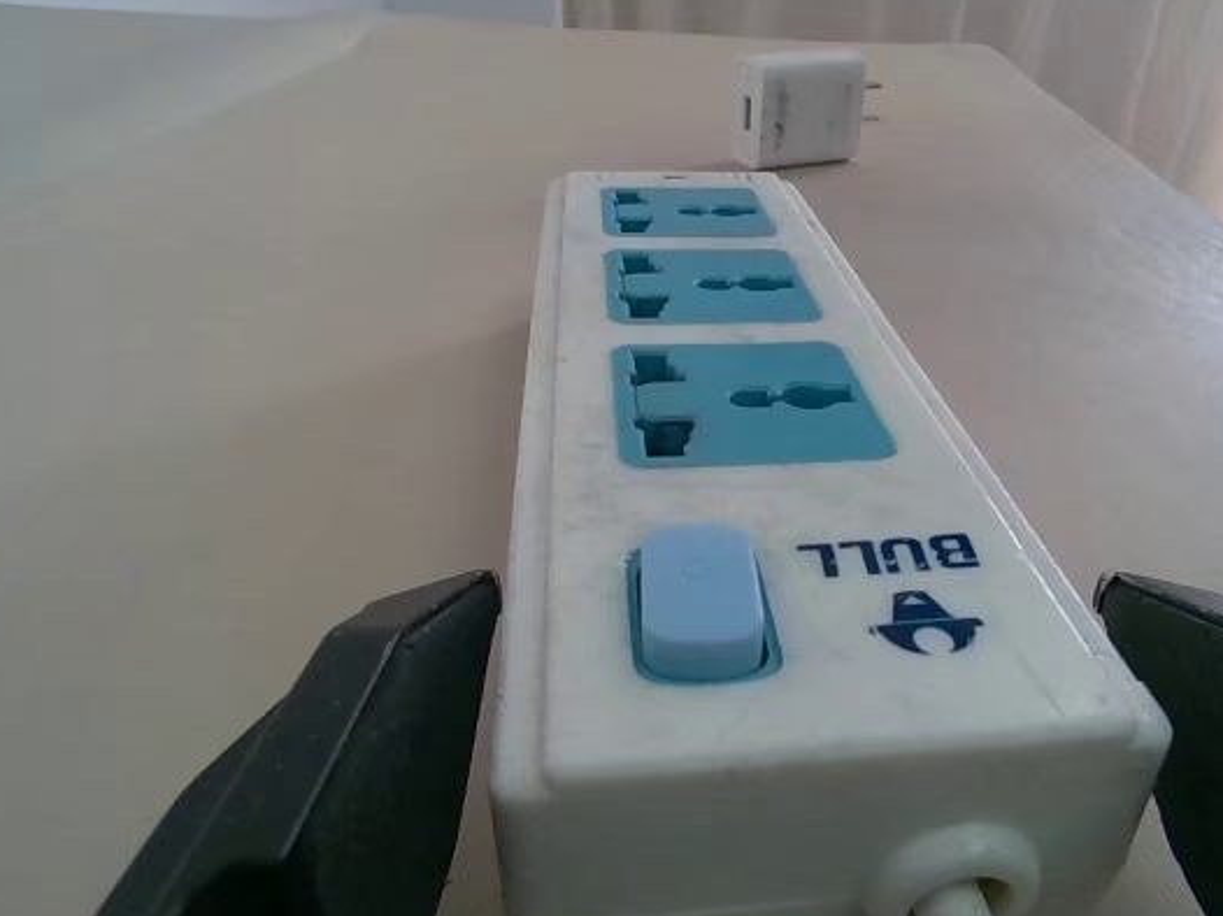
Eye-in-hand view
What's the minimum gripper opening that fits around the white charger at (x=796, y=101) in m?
0.04m
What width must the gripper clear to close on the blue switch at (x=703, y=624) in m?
0.01m
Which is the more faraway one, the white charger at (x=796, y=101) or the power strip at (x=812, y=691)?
The white charger
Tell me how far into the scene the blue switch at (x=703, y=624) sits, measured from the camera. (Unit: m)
0.08m
